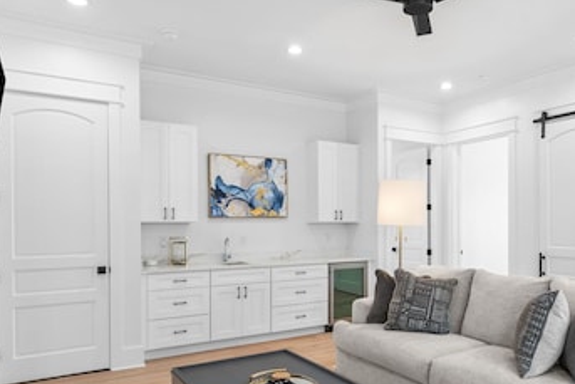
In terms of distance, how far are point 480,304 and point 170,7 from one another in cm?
309

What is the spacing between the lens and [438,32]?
405 cm

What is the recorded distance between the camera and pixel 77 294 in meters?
4.28

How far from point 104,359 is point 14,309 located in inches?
31.6

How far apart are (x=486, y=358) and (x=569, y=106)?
3.17 m

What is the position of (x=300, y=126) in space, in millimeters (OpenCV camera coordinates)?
(193, -780, 6093)

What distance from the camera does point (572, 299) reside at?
2595 mm

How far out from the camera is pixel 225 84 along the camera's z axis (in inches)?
223

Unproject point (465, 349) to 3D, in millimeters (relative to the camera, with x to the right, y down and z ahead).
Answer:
(1099, 975, 2843)

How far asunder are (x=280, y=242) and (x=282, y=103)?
5.44 feet

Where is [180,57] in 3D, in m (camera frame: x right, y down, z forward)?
(-0.98, -1.25, 4.97)

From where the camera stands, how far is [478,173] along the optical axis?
6682 mm

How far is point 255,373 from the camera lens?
270 cm

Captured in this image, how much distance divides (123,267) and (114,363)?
2.71 feet

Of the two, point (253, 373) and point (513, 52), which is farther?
point (513, 52)

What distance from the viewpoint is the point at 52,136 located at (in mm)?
4314

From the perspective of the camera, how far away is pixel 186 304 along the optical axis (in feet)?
15.8

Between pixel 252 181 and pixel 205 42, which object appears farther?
pixel 252 181

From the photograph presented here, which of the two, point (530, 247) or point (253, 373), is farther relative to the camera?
point (530, 247)

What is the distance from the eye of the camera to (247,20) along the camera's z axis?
4052mm

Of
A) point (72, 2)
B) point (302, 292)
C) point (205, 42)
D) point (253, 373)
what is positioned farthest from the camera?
point (302, 292)

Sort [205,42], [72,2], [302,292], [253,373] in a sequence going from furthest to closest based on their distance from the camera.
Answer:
[302,292] → [205,42] → [72,2] → [253,373]

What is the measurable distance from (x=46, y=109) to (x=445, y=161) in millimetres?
4330
